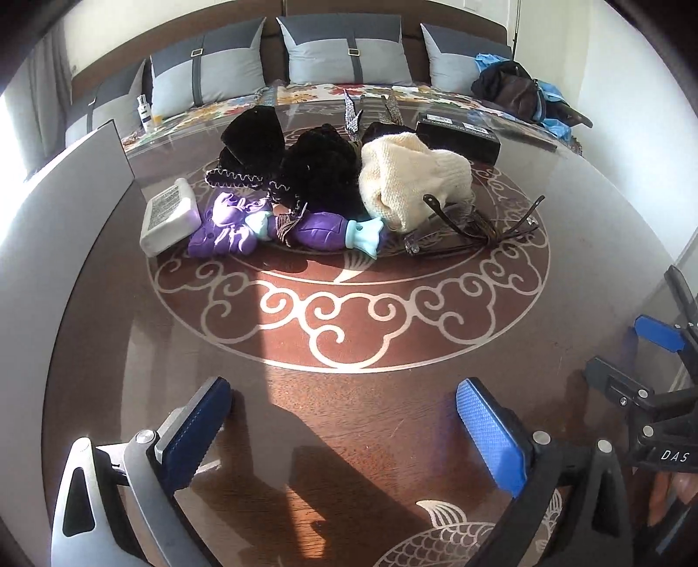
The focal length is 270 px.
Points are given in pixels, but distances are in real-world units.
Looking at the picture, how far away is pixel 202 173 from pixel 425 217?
9.24 inches

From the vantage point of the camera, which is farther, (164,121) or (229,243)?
(164,121)

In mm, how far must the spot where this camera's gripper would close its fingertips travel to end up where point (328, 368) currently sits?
14

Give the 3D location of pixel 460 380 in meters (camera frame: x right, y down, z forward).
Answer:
(0.056, 0.037, 0.114)

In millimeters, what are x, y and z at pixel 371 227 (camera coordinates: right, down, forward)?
(16, -40, 143)

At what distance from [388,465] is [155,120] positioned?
4.086 feet

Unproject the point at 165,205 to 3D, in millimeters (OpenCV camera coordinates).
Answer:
(-137, -74, 166)

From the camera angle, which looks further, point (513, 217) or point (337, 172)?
point (513, 217)

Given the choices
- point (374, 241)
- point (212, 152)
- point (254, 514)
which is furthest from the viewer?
point (212, 152)

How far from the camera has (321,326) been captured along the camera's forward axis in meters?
0.13

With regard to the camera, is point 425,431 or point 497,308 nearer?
point 425,431

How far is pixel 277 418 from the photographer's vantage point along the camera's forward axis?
0.10 m

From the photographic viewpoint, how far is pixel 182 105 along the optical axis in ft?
2.48

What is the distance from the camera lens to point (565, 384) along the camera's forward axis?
0.352ft

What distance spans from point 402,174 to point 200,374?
0.15m

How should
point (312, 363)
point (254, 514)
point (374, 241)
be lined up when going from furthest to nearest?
point (374, 241)
point (312, 363)
point (254, 514)

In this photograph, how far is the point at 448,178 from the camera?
0.15 metres

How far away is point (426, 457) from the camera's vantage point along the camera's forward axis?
3.71 inches

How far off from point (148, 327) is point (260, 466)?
4.10 inches

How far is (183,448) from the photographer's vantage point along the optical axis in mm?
65

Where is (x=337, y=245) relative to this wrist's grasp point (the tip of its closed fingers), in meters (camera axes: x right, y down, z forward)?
(-0.002, -0.066, 0.017)

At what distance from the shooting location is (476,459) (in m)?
0.09

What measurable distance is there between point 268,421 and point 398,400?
0.186 ft

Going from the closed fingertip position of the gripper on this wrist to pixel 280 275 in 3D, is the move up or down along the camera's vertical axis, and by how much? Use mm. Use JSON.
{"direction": "up", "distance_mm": 49}

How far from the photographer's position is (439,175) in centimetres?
14.5

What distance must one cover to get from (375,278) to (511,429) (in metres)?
0.10

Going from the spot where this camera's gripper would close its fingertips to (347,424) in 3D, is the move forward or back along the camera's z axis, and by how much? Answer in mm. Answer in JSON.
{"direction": "back", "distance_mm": 27}
